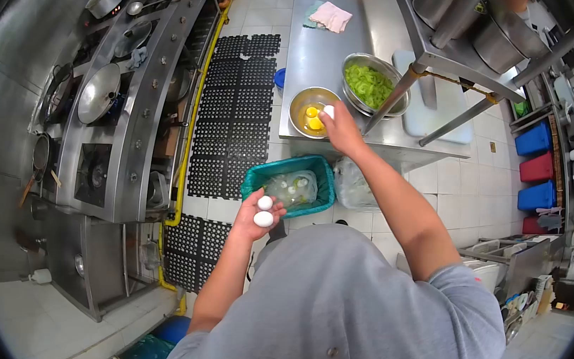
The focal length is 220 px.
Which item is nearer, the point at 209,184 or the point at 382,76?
the point at 382,76

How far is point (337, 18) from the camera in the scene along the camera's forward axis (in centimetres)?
72.3

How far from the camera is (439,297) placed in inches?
7.38

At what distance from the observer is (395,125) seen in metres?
0.678

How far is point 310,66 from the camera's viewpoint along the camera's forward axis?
0.707m

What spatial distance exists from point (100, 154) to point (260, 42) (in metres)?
1.543

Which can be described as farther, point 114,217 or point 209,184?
point 209,184

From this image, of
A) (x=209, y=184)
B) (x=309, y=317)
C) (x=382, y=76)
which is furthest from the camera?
(x=209, y=184)

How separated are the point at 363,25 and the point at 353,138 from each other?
673 mm

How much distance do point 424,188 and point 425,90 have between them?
3.443 feet

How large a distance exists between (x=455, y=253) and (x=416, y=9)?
1.307 ft

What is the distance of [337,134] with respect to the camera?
490 millimetres

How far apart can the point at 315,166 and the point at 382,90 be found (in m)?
0.685

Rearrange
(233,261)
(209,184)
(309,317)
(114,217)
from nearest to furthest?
1. (309,317)
2. (233,261)
3. (114,217)
4. (209,184)

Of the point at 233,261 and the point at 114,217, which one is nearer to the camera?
the point at 233,261

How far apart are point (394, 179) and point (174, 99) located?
5.015ft

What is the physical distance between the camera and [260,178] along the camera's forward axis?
1175 mm

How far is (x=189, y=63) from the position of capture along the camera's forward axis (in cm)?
133.8

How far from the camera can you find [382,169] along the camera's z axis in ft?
1.390

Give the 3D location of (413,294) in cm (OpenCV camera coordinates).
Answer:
(15.8, 14.8, 21.2)

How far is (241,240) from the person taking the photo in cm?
51.5

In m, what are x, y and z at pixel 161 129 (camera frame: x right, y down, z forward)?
(-0.824, -0.322, 1.232)

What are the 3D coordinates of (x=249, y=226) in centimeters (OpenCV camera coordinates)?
(-9.6, 12.0, 54.4)
